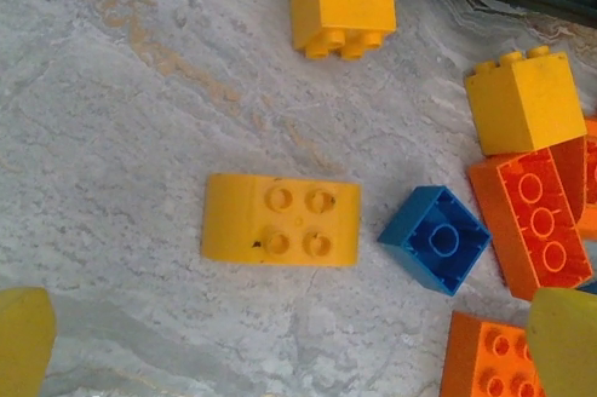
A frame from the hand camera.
Were the yellow brick at (262, 219) and the blue brick at (435, 237) swapped, would the camera then see the blue brick at (435, 237) to the left or right of the yellow brick at (262, 219)?
Answer: left
Does dragging the blue brick at (435, 237) rightward take it away from the middle of the image?
Answer: yes
